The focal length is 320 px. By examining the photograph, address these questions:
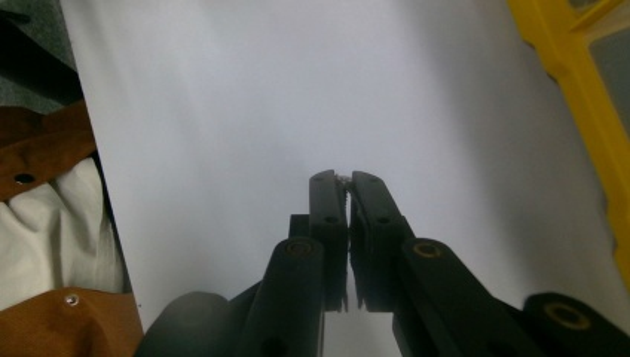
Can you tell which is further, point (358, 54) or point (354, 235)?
point (358, 54)

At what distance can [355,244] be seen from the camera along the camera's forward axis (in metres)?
0.086

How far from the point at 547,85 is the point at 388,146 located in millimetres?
107

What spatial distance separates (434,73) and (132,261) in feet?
0.799

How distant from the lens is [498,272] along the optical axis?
0.200m

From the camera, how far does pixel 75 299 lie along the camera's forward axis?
265mm

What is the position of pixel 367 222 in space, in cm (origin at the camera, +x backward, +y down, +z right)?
(-7.7, 1.1, 1.3)

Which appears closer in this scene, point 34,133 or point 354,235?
point 354,235

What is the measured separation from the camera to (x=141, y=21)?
0.239m

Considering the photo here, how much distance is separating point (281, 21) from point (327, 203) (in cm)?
18.7

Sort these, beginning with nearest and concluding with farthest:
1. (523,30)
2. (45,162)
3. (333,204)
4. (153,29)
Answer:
(333,204)
(523,30)
(153,29)
(45,162)

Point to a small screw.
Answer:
(342, 177)

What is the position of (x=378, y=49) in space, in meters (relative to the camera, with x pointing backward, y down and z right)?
(-0.219, -0.087, 0.043)

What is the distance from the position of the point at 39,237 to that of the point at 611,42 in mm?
424

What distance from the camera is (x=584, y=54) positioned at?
0.588ft

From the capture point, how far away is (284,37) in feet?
0.746

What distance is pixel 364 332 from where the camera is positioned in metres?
0.207

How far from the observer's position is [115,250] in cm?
31.8
